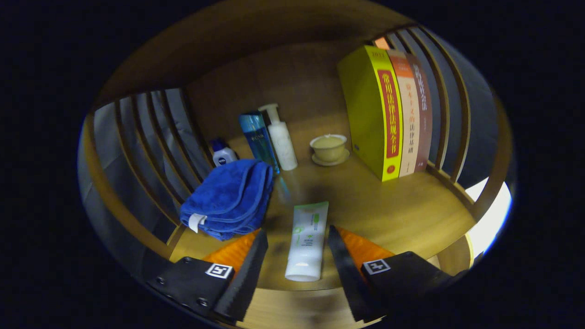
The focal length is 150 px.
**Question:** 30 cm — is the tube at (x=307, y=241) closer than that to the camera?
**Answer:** yep

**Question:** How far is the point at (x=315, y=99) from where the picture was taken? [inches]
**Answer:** 13.6 in

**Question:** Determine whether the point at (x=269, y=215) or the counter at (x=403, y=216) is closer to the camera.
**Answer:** the counter at (x=403, y=216)

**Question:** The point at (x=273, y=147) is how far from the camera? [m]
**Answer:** 0.375 m

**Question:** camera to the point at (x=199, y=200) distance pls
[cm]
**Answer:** 24.0 cm

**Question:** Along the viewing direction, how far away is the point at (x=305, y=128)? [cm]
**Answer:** 38.6 cm

